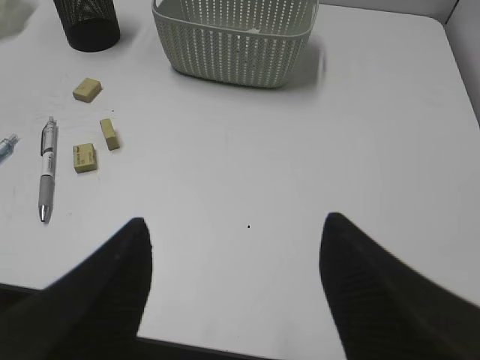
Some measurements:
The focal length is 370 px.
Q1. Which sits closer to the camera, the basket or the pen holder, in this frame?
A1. The basket.

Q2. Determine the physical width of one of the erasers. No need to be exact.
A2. 23 mm.

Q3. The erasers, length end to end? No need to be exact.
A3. 32 mm.

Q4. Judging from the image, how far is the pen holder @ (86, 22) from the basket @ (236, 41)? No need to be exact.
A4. 225 mm.

